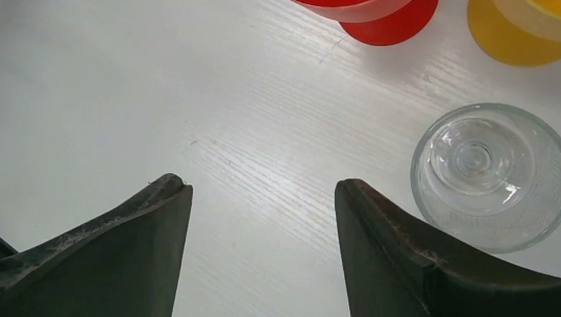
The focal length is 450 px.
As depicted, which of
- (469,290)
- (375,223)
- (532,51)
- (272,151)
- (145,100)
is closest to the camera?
(469,290)

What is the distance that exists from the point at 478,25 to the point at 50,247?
29.6 centimetres

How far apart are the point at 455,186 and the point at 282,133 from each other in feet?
0.43

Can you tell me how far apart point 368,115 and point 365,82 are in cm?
2.4

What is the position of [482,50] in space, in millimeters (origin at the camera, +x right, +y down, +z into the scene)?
(136, -73, 301)

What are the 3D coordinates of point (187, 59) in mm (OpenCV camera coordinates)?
(-79, -83, 373)

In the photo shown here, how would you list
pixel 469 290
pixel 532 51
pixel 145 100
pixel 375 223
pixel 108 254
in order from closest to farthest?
1. pixel 469 290
2. pixel 108 254
3. pixel 375 223
4. pixel 532 51
5. pixel 145 100

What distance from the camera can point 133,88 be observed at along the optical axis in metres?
0.39

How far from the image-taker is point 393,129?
0.33m

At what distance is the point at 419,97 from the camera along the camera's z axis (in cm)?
31.7

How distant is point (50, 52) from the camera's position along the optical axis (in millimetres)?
420

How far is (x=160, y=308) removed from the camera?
0.379 ft

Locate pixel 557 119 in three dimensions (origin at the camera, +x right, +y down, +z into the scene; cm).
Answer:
(17.8, -2.5, 29.2)

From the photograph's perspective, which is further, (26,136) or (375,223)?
(26,136)

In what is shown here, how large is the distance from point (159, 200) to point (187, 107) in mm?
273

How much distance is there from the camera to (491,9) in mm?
294

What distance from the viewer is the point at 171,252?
12.7cm

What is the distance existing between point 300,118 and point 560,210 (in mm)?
191

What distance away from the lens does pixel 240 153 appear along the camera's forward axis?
1.199 ft

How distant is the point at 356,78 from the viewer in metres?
0.33

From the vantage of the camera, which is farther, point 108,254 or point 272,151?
point 272,151

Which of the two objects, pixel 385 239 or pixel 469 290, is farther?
pixel 385 239

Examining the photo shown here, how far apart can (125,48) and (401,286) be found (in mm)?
369
